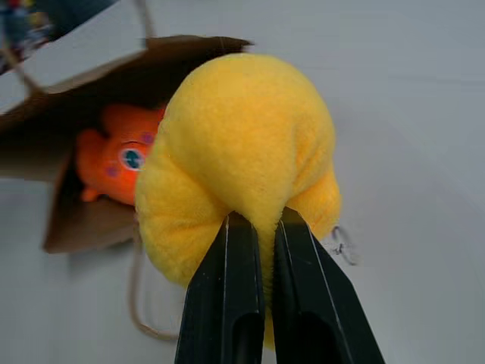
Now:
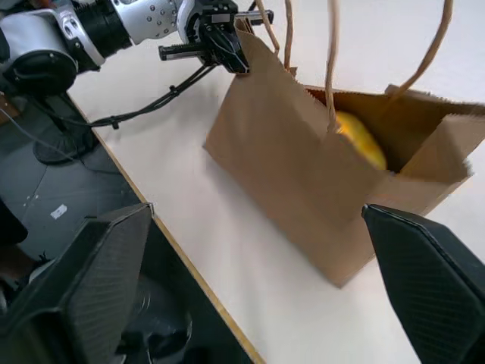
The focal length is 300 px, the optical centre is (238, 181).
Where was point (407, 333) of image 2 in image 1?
on the gripper
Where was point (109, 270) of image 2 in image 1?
on the gripper
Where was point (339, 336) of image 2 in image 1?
out of view
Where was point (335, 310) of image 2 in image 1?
out of view
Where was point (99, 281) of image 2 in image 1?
on the gripper
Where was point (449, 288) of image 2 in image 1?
on the gripper
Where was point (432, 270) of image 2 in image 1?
on the gripper
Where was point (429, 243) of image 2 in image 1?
on the gripper
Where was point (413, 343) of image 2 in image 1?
on the gripper
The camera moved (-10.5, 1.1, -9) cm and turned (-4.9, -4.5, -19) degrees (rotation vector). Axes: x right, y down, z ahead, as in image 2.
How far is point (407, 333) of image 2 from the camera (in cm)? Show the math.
Same point in image 1: it moves with the camera, so can't triangulate
Depth by eye ≈ 7.7 cm
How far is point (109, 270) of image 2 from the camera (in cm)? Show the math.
Same point in image 1: it moves with the camera, so can't triangulate
Depth by eye ≈ 6.8 cm
